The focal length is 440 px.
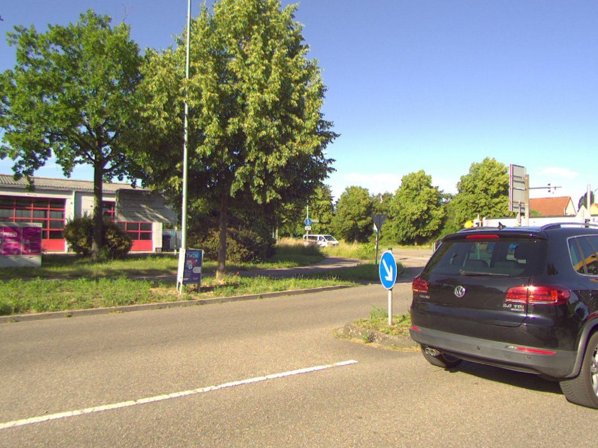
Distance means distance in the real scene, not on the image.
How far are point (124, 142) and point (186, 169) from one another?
1.97 m

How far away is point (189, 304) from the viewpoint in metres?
10.1

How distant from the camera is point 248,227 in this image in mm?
22874

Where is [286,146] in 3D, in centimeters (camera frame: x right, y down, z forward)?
(-36, -207, 1222)

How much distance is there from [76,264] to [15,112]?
5.89 meters

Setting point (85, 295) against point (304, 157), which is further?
point (304, 157)

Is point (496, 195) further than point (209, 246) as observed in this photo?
Yes

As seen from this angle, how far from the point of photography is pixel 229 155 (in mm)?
12382

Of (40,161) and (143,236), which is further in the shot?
(143,236)

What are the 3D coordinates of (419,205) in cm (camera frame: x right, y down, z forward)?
(1812, -263, 6834)

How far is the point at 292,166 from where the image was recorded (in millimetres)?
14391

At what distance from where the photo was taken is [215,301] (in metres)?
10.6

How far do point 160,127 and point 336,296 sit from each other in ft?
21.4

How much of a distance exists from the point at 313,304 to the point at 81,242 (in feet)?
43.9

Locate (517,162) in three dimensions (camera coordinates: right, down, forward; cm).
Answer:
(1641, -447, 3464)

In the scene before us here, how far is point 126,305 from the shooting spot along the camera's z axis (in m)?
9.60

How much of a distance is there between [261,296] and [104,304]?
4.10 meters

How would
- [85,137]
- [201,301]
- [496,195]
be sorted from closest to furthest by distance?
1. [201,301]
2. [85,137]
3. [496,195]

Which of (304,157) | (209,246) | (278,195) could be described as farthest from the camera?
(209,246)

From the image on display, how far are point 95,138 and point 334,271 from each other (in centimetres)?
1197

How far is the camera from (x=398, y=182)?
81687 millimetres

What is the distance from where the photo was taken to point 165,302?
1025 cm

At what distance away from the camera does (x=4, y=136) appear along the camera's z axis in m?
14.8
